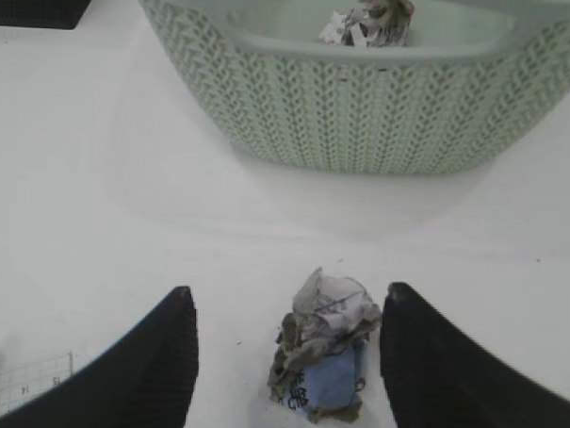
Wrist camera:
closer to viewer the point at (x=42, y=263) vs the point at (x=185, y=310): the point at (x=185, y=310)
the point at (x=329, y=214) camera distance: 18.4 cm
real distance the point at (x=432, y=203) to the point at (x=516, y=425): 12.7 cm
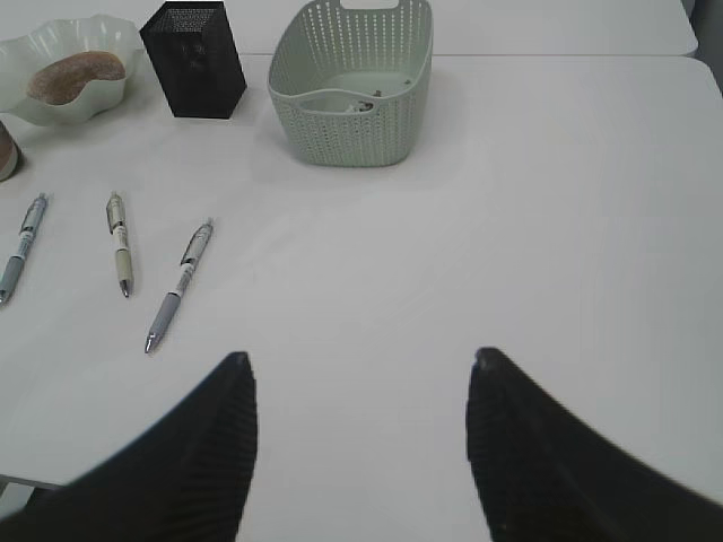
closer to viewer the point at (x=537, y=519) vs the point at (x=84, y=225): the point at (x=537, y=519)
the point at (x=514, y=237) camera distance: 49.3 cm
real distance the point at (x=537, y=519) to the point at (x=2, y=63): 85.6 cm
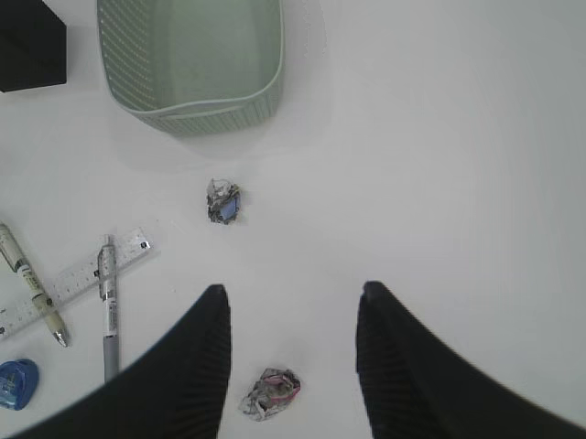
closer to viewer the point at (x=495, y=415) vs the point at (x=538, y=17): the point at (x=495, y=415)
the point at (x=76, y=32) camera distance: 49.5 cm
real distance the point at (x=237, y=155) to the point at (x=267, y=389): 21.8 cm
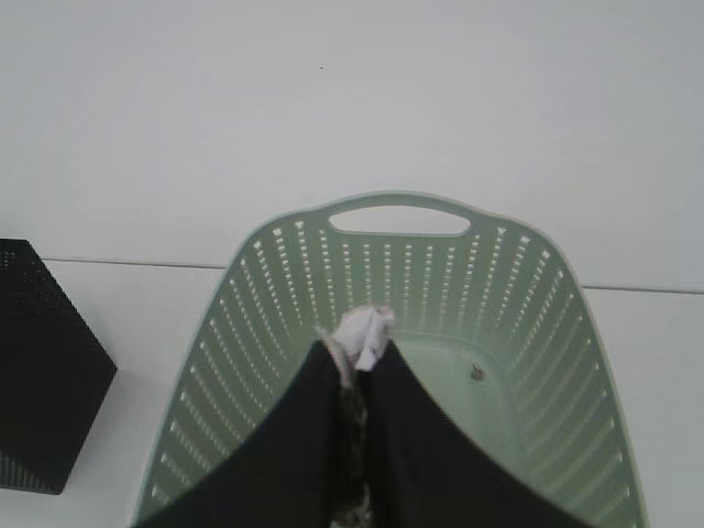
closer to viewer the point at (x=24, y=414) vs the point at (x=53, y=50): the point at (x=24, y=414)
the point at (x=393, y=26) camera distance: 57.0 cm
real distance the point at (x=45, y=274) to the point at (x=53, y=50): 43.4 cm
